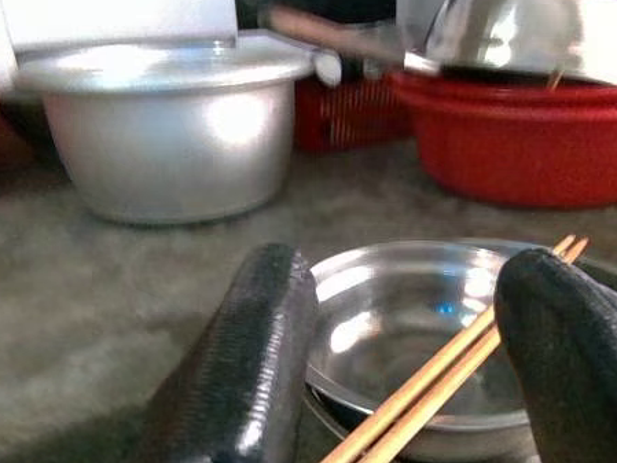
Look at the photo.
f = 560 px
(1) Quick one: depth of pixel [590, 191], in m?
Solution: around 0.427 m
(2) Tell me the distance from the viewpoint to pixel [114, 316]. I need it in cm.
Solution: around 33.4 cm
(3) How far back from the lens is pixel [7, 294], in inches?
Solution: around 14.4 in
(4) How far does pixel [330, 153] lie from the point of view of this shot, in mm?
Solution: around 613 mm
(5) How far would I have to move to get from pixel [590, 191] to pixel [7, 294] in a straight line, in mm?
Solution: around 424 mm
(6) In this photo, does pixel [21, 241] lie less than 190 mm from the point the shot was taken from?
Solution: no
